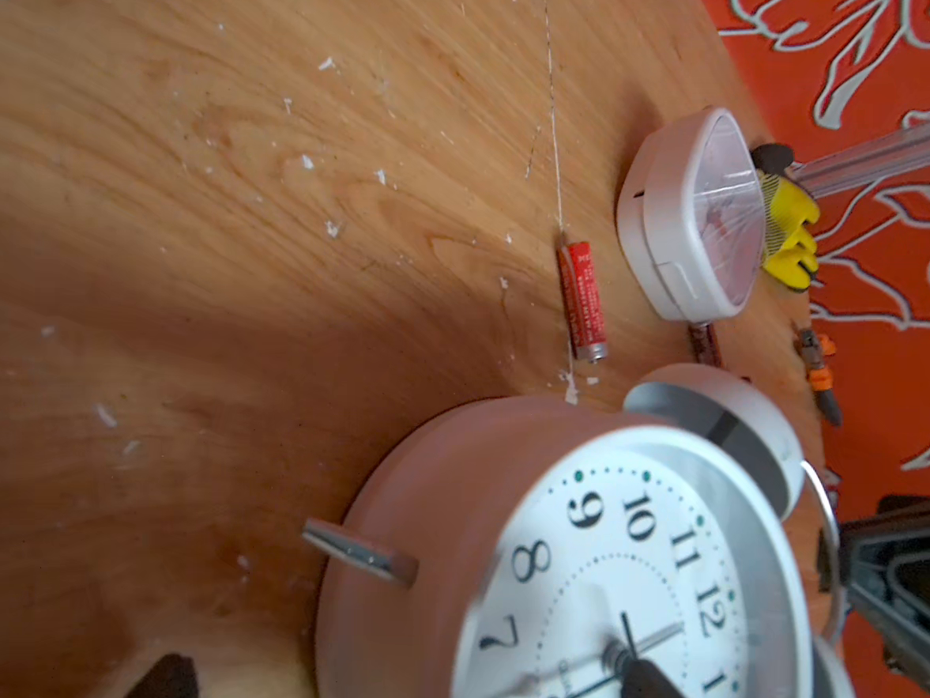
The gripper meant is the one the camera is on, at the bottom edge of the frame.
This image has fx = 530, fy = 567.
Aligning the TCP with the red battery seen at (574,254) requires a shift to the right.
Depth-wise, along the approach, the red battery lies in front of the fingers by 16.5 cm.
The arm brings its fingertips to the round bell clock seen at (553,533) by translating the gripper 2.8 cm to the right, 0.8 cm up and 2.8 cm forward.
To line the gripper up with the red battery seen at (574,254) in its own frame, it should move 6.5 cm to the right and 3.2 cm up.
